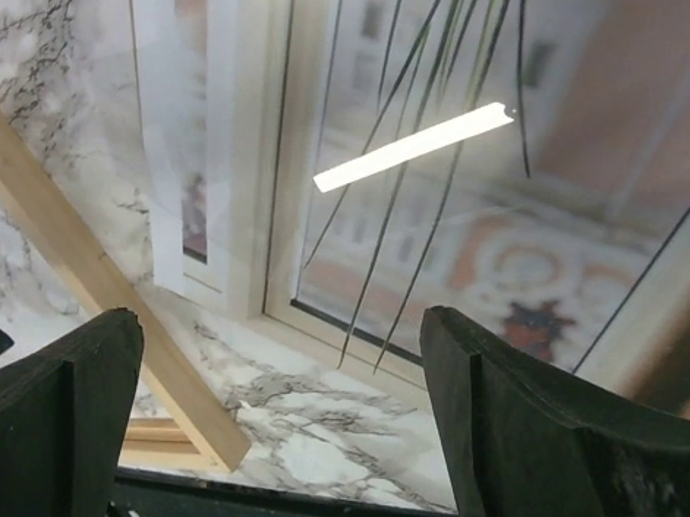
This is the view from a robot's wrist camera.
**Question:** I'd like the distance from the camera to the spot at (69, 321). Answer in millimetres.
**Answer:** About 336 millimetres from the camera.

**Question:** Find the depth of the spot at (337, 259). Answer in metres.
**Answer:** It's 0.204 metres away.

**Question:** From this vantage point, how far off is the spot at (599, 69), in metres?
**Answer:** 0.135 metres from the camera.

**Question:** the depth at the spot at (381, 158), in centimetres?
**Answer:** Somewhere near 17.2 centimetres.

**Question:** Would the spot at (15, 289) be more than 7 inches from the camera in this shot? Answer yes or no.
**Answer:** Yes.

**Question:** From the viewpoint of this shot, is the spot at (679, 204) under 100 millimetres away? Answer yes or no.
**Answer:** No.

